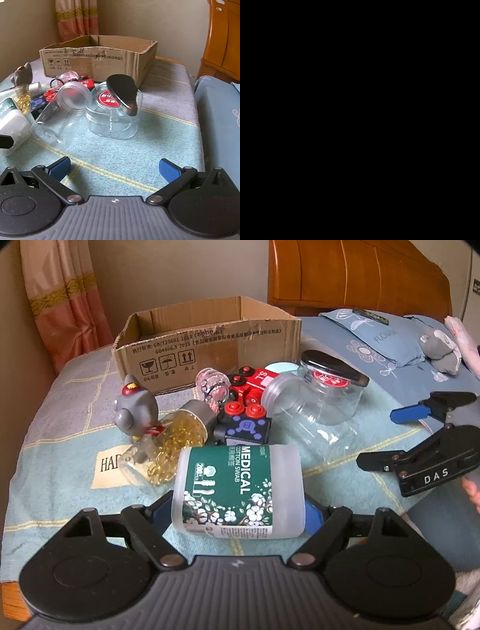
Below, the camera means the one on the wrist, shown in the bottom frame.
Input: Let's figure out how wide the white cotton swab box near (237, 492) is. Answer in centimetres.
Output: 7.8 cm, roughly.
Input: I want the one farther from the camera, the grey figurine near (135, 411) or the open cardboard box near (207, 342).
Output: It's the open cardboard box.
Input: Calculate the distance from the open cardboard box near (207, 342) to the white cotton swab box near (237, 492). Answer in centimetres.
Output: Estimated: 19.8 cm.
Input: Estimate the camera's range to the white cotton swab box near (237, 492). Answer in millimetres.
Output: 128 mm from the camera.
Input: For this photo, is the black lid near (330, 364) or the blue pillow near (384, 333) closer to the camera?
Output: The closer one is the black lid.
